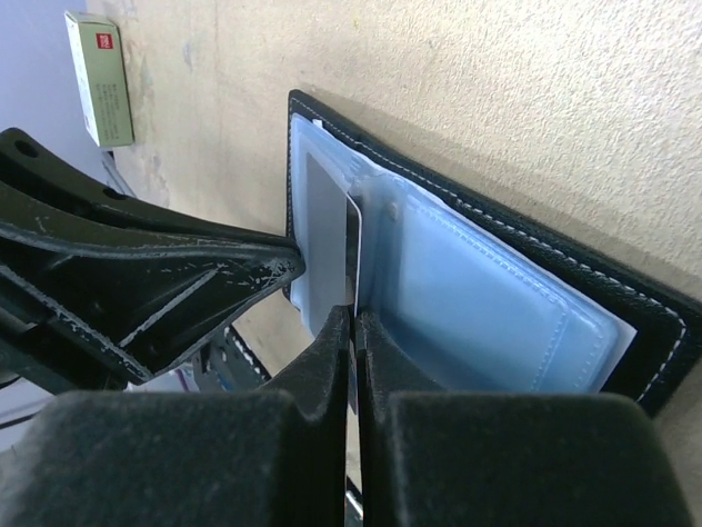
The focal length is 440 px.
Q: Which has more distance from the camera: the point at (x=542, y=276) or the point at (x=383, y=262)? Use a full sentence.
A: As for the point at (x=383, y=262) and the point at (x=542, y=276), the farther away is the point at (x=383, y=262).
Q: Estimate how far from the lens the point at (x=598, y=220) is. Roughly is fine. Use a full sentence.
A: In this image, the depth of the point at (x=598, y=220) is roughly 9 centimeters.
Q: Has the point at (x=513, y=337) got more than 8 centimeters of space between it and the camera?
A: Yep.
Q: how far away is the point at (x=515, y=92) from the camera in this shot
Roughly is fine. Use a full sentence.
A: The depth of the point at (x=515, y=92) is 10 centimeters.
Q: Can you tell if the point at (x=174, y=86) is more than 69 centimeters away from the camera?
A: Nope.
